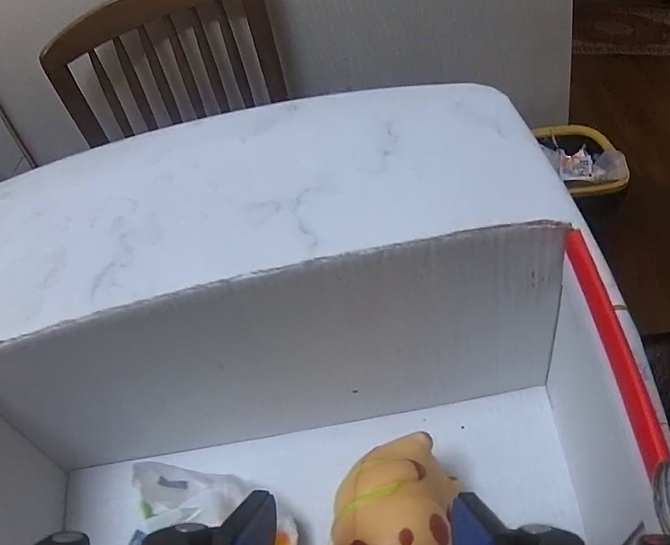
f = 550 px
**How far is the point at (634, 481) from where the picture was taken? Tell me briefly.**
The point at (634, 481) sits about 14.3 centimetres away.

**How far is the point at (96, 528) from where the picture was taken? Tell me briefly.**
The point at (96, 528) sits about 25.9 centimetres away.

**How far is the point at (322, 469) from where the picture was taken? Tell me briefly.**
The point at (322, 469) sits about 25.8 centimetres away.

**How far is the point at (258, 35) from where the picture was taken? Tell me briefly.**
The point at (258, 35) sits about 102.0 centimetres away.

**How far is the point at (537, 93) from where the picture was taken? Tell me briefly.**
The point at (537, 93) sits about 117.0 centimetres away.

